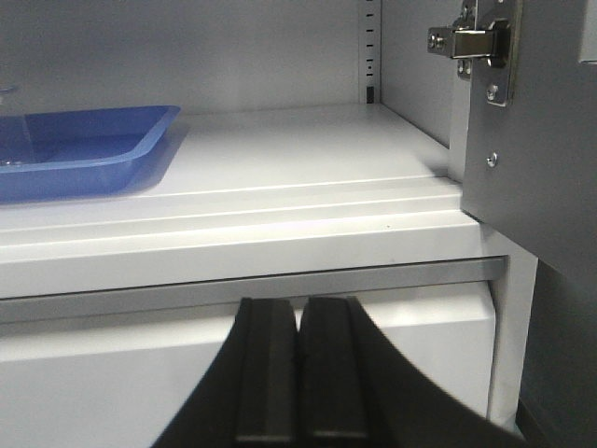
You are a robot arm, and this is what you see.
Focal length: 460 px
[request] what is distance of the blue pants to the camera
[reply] I can't find the blue pants in this picture.
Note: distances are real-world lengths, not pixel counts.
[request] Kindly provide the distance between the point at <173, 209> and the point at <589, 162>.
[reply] roughly 24.1 cm
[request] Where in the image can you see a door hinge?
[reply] <472, 41>
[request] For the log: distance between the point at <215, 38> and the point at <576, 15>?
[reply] Straight line: 53.1 cm.
